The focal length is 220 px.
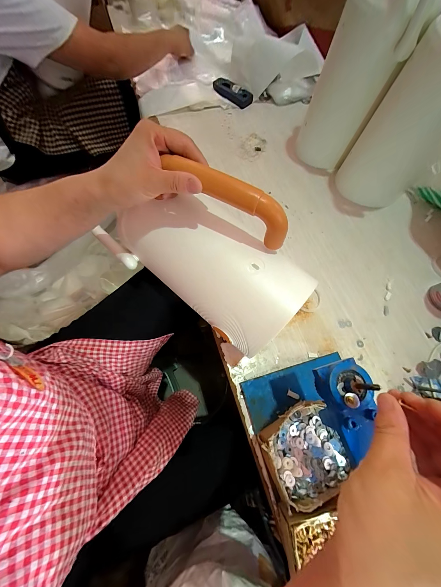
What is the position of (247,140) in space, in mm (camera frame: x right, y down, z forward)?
(78, -447, 639)

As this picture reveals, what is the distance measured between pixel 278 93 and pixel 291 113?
78mm

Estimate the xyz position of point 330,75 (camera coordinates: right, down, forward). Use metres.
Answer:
(0.230, -0.459, 0.460)

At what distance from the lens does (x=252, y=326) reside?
0.275 meters

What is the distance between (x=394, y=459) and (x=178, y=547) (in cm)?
80.1

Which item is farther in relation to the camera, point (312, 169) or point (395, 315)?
point (312, 169)

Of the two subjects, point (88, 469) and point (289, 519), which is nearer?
point (88, 469)

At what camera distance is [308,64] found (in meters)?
0.618

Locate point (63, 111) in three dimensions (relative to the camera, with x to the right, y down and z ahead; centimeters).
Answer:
(-51.5, -59.8, 71.9)

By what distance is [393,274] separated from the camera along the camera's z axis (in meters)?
0.499

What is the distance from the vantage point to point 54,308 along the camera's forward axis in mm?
636

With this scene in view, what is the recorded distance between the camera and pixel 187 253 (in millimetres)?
288

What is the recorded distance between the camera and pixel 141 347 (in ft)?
1.469

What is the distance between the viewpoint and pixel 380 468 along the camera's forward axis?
15.1 centimetres

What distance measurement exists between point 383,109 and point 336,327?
450 mm

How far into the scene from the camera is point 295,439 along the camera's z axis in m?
0.356

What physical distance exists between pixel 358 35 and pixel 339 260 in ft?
1.321

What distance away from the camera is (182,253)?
0.962ft

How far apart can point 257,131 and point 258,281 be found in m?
0.592

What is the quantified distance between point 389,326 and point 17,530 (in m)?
0.597

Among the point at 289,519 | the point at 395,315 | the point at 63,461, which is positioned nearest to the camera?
the point at 63,461

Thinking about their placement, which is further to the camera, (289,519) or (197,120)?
(197,120)

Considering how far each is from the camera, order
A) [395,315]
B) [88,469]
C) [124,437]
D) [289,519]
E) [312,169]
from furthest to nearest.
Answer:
[312,169], [395,315], [124,437], [289,519], [88,469]
